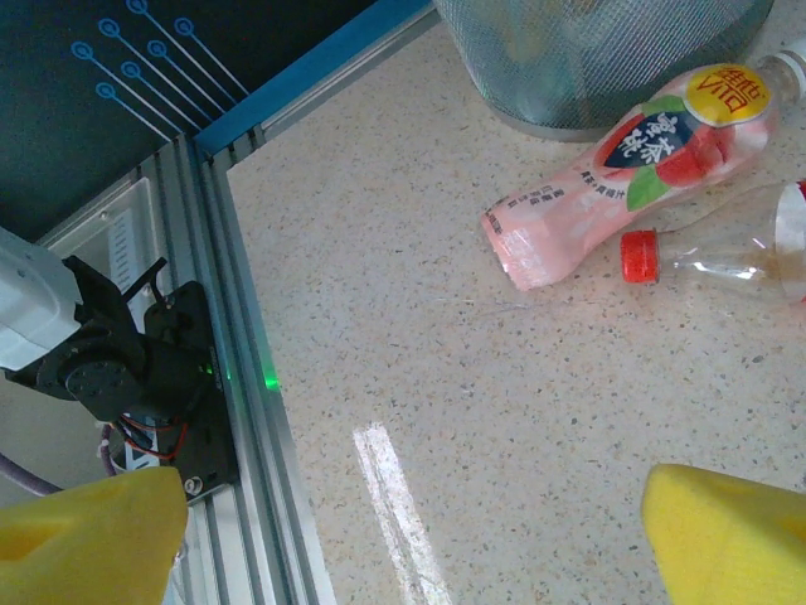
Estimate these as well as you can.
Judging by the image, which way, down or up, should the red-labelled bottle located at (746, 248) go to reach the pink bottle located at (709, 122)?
up
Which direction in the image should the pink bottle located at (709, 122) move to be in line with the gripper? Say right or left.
left
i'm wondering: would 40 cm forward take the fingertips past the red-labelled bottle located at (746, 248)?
yes
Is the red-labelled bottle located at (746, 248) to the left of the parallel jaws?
no
